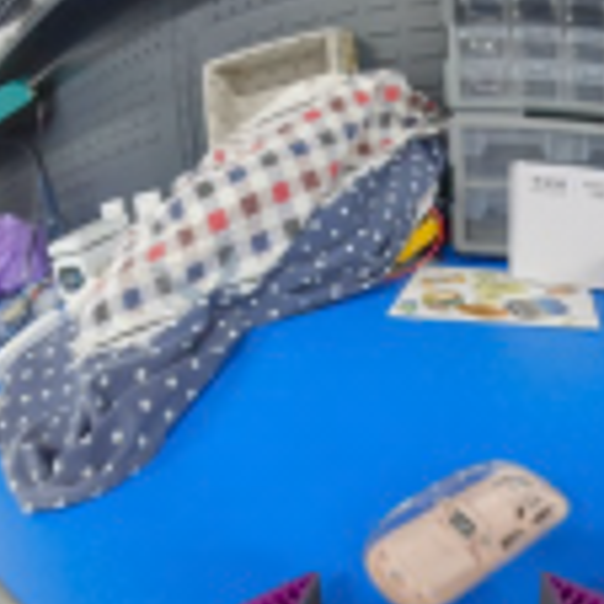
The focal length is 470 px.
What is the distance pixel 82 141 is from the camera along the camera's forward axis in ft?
3.658

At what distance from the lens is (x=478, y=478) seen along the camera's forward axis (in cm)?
22.9

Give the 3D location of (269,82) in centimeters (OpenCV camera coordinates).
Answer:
(-8.1, -40.0, 78.3)

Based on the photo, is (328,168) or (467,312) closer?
(467,312)

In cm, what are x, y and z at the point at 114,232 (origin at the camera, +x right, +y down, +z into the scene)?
(-34.7, -13.9, 79.9)

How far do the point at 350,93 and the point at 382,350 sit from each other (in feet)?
1.075

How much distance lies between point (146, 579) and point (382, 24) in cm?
78.7

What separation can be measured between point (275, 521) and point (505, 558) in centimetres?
13.1

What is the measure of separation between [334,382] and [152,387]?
0.481 feet

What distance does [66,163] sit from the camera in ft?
3.858

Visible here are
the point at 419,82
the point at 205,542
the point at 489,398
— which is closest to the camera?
the point at 205,542

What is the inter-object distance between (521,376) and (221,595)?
0.883 feet

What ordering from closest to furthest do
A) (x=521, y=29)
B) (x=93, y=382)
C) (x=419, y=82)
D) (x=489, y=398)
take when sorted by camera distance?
(x=489, y=398) → (x=93, y=382) → (x=521, y=29) → (x=419, y=82)

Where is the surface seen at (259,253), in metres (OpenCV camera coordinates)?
(-0.045, -0.050, 0.480)

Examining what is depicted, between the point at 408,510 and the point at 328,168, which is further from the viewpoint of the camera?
the point at 328,168

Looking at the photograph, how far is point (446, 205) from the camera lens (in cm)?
59.2

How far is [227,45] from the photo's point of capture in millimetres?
817

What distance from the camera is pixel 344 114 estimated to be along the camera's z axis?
1.716 ft

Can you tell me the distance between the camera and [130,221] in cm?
110.8

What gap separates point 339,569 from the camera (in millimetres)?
207

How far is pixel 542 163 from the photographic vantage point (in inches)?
19.42

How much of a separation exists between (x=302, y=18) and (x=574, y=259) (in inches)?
24.70

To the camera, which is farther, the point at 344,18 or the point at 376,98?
the point at 344,18
